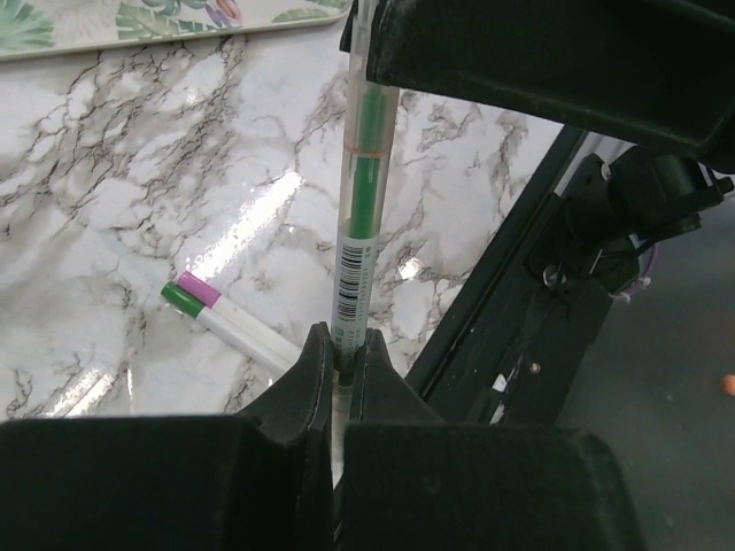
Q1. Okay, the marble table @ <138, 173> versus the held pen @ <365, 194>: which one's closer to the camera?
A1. That would be the held pen.

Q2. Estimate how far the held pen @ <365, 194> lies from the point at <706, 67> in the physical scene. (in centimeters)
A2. It's about 7.4 cm.

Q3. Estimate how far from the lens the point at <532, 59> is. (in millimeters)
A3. Looks like 82 mm.

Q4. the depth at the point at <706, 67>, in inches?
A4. It's roughly 3.5 in from the lens.

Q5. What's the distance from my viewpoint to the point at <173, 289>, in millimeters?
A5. Depth: 316 mm.

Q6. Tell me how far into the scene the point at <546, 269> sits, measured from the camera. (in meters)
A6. Its depth is about 0.462 m.

